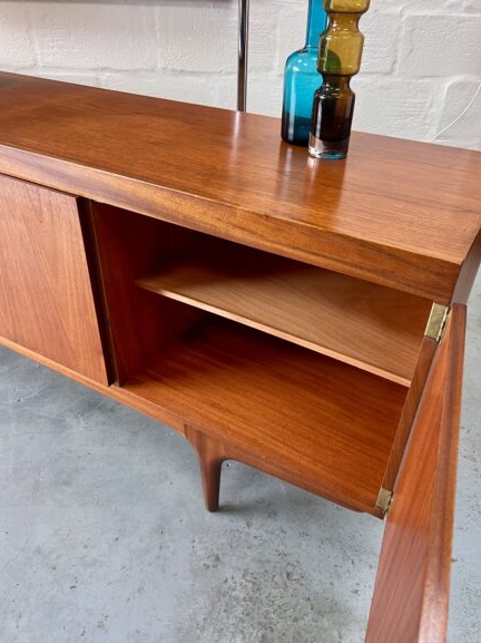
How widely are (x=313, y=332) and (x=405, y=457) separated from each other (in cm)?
19

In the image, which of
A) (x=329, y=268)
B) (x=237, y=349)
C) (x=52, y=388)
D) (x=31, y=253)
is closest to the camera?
(x=329, y=268)

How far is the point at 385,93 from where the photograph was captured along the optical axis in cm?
138

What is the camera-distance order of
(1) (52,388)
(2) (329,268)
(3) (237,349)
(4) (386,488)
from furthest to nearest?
(1) (52,388), (3) (237,349), (4) (386,488), (2) (329,268)

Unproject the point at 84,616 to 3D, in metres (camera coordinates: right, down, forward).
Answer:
(-0.23, 0.44, 0.80)

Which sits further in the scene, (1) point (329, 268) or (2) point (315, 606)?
(2) point (315, 606)

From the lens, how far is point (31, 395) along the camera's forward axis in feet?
3.98

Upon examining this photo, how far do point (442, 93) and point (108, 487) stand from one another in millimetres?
1203

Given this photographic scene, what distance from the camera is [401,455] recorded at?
0.62 meters

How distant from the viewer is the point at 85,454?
3.50ft

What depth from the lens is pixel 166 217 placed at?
637 mm

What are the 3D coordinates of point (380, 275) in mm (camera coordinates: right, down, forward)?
(136, -44, 526)

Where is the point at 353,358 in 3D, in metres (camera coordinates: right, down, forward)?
(0.13, 0.04, 0.65)

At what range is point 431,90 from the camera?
4.44 feet

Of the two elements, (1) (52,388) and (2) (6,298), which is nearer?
(2) (6,298)

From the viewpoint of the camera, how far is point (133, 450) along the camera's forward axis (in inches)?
42.4

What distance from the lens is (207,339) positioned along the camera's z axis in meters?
0.95

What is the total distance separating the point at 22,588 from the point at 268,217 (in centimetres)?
70

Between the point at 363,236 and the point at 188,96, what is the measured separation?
1172mm

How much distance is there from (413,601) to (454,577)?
2.13 ft

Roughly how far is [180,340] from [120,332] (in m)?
0.15

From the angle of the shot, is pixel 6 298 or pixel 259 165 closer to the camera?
pixel 259 165

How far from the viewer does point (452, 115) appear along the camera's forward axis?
1374 millimetres
